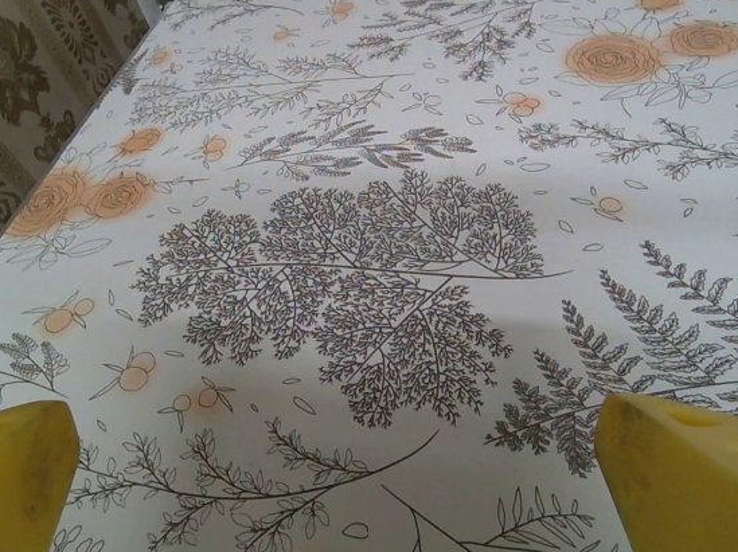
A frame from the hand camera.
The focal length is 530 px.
Q1. how far is the floral table cover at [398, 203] off the gripper centerline, left or right, in centimeters? Reply in plain English.
A1. Estimate: 2.8 cm to the right.

Q2. Along the gripper's pointing direction, would the floral table cover lie beyond a 5 cm advance?
A2. yes

